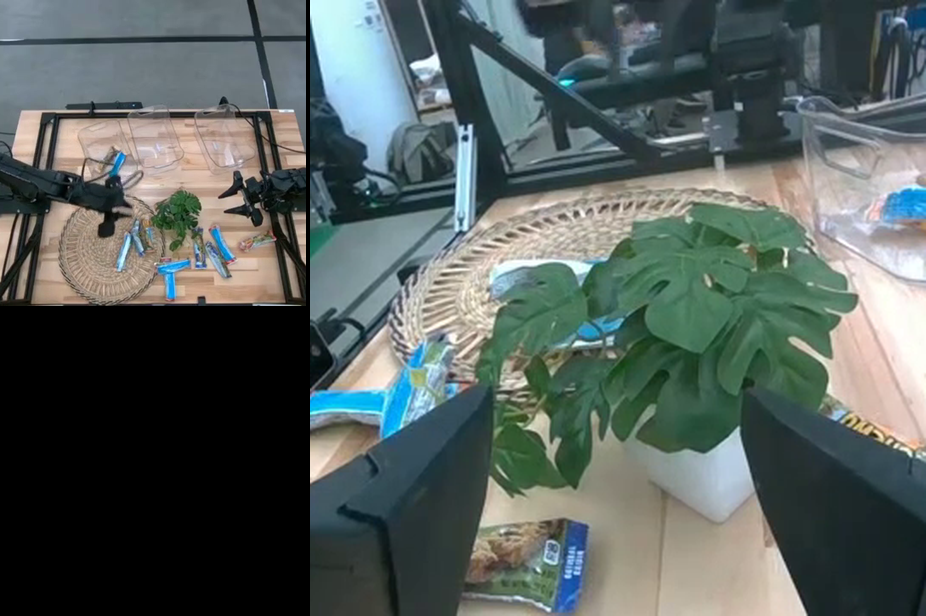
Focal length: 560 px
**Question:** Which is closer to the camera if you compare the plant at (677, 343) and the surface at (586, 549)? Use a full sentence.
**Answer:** Of the surface at (586, 549) and the plant at (677, 343), the one nearer the lens is the plant at (677, 343).

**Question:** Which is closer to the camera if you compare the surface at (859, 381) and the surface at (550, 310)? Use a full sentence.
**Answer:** Of the surface at (550, 310) and the surface at (859, 381), the one nearer the lens is the surface at (550, 310).

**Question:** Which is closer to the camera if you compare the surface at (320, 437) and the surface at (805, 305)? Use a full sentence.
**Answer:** Of the surface at (805, 305) and the surface at (320, 437), the one nearer the lens is the surface at (805, 305).

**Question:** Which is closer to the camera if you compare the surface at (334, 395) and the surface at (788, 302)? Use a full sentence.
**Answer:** Of the surface at (788, 302) and the surface at (334, 395), the one nearer the lens is the surface at (788, 302).

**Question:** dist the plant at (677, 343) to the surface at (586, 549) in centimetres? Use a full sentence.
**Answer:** The distance separating the plant at (677, 343) and the surface at (586, 549) is roughly 13 cm.

